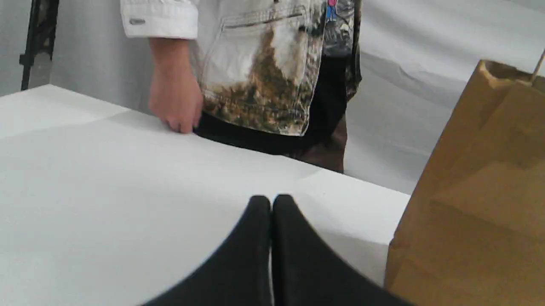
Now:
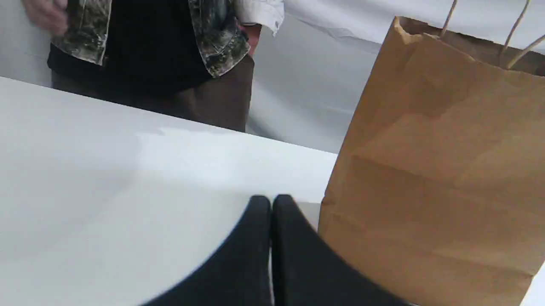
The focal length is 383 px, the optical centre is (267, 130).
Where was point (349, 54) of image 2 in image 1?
[419, 89]
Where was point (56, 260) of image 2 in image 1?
[137, 275]
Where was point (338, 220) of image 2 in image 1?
[410, 266]
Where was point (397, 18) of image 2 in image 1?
[483, 61]
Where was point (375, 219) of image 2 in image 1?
[452, 270]
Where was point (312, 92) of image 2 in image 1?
[378, 126]
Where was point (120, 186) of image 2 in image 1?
[194, 208]
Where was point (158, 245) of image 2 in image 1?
hidden
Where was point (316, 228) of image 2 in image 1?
[384, 271]
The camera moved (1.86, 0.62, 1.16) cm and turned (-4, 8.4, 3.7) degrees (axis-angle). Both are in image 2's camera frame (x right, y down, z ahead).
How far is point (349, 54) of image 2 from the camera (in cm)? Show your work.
In image 1: (419, 89)
Lens distortion: small
With the camera's turn undone = (419, 89) rotated by (4, -8.4, -3.7) degrees = (355, 56)
Shift in x = 355 - 349 = 6 px, too small to triangulate
Depth ~ 113.6 cm
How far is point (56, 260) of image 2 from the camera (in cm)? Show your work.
In image 1: (137, 275)
Lens distortion: small
With the camera's turn undone = (137, 275) rotated by (4, -8.4, -3.7) degrees = (84, 263)
Shift in x = 84 - 56 = 28 px
Pixels from centre = 84 - 267 = -183 px
Depth = (focal length * move right - pixels from centre * move ahead) / shift = (383 * 1.86 - (-183) * 1.16) / 28 = (712.38 - (-212.28)) / 28 = 924.66 / 28 = 33.0 cm
